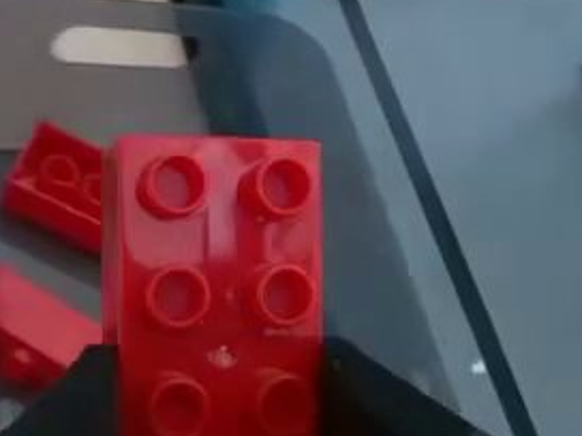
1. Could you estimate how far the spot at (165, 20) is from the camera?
About 23.3 cm.
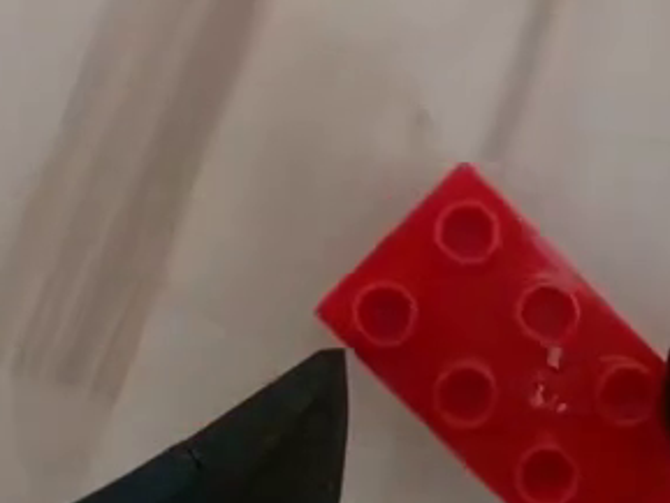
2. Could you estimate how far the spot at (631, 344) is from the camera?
About 10.3 cm.
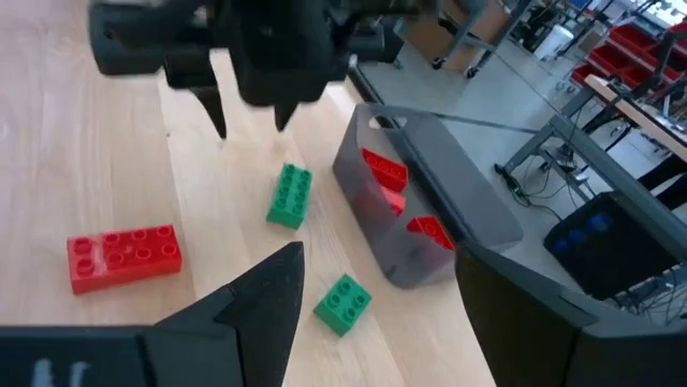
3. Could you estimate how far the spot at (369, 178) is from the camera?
About 34.9 cm.
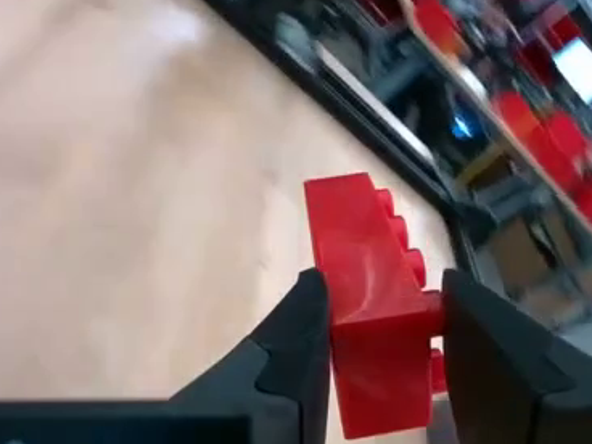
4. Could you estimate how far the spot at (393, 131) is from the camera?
About 69.2 cm.
